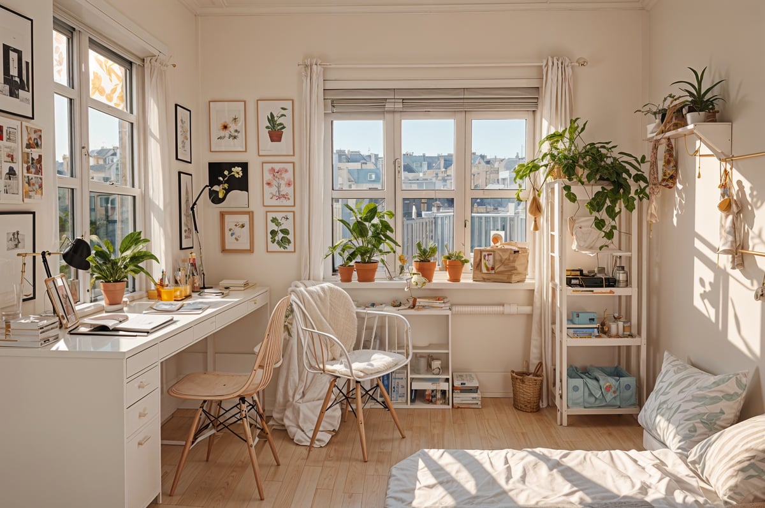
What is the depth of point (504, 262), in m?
3.988
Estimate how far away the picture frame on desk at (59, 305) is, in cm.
239.1
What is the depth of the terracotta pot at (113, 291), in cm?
291.6
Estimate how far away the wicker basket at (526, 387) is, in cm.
383.8
